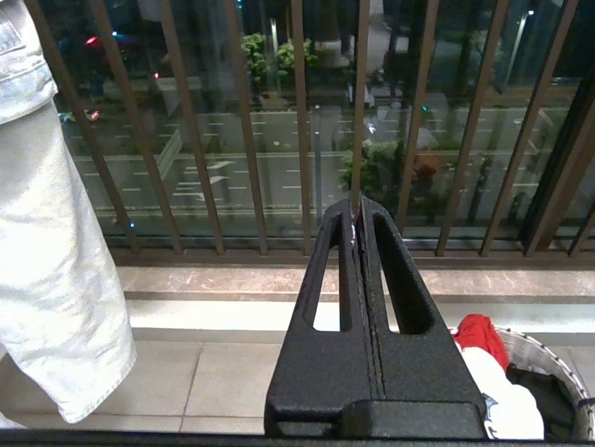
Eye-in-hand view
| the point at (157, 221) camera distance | 46.5 inches |
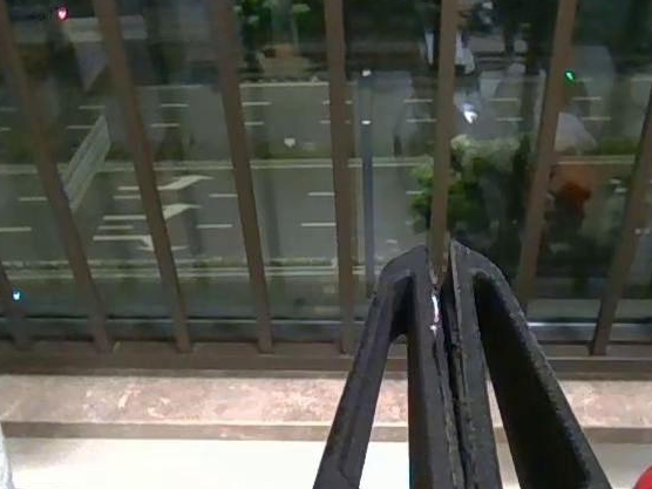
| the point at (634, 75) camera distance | 34.7 inches |
